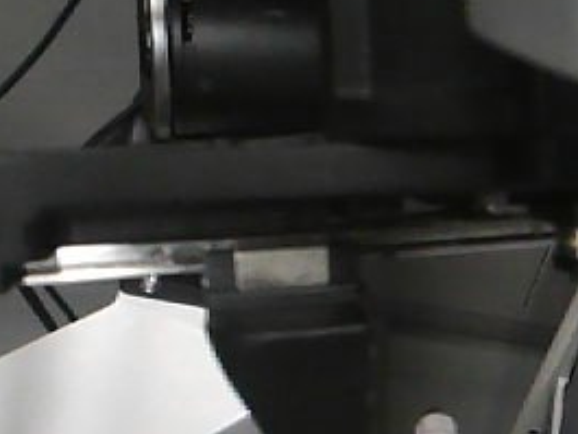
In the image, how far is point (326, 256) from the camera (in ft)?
0.523

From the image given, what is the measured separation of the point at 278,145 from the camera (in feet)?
0.493

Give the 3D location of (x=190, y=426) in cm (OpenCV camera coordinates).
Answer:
(-4.9, 10.6, 54.9)

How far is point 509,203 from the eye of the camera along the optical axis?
0.153 m

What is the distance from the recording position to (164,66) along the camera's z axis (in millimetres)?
404

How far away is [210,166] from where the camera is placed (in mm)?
152

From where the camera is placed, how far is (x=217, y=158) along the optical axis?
0.498 ft

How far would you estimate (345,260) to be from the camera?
15.9 cm

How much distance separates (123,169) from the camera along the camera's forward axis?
15.5 centimetres

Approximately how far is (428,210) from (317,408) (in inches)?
1.32

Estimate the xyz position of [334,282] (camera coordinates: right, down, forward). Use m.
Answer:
(0.007, 0.010, 0.158)

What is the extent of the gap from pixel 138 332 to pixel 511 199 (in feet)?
1.435

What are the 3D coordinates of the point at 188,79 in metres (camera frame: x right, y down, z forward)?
(-0.035, -0.048, 0.397)

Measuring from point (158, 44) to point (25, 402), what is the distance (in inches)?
8.62

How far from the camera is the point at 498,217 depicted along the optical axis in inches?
6.20

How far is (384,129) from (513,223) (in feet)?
0.089
